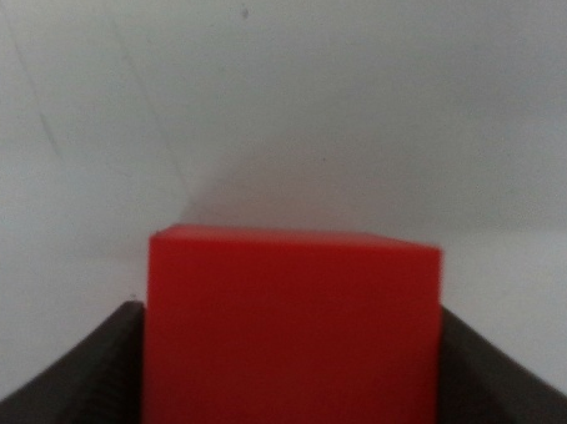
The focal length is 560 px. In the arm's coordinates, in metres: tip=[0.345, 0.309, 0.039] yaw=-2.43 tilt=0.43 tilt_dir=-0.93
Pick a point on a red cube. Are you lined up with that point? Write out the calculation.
Red cube: at (292, 324)
Going straight down, the gripper lands at: (277, 348)
Error right in the image: about 0.000 m
Error up in the image: about 0.008 m
Image right, in the arm's axes = (cos(yaw), sin(yaw)) = (cos(-2.43), sin(-2.43)) = (-0.757, -0.653)
Image up, in the arm's axes = (-sin(yaw), cos(yaw)) = (0.653, -0.757)
Move = error right * image right + error up * image up = 0.000 * (-0.757, -0.653) + 0.008 * (0.653, -0.757) = (0.005, -0.006) m
New position = tip + move = (0.345, 0.309) + (0.005, -0.006) = (0.350, 0.303) m
Distance to move = sqrt(0.005^2 + (-0.006)^2) = 0.008 m
Lined up (within 0.02 m)? 0.008 < 0.02, so yes
